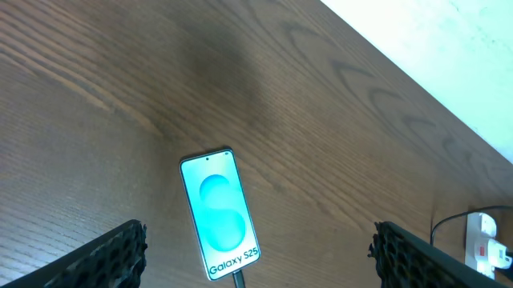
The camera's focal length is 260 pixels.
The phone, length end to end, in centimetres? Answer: 14.8 cm
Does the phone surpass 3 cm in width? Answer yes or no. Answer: yes
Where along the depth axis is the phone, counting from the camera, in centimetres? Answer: 31.6 cm
